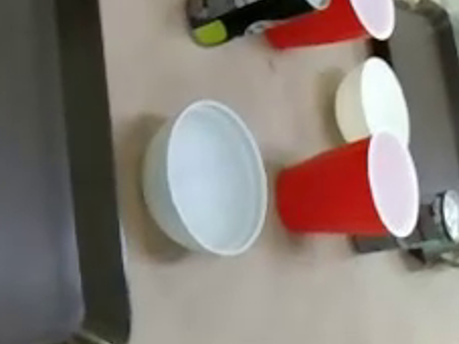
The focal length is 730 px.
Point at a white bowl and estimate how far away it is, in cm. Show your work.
Position in the image: (203, 166)
Opposite edges: (205, 102), (205, 249)
Apparent span = 249 - 102 = 147 px
Actual span: about 11.9 cm
Distance = focal length * actual span / apparent span = 730 * 11.9 / 147 = 59.1 cm
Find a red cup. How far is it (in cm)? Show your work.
Position in the image: (354, 191)
Opposite edges: (346, 144), (346, 233)
Apparent span = 233 - 144 = 89 px
Actual span: about 8.2 cm
Distance = focal length * actual span / apparent span = 730 * 8.2 / 89 = 67.3 cm
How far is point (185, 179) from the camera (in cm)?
57.8
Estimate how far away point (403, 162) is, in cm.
68.9
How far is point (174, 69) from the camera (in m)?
0.624
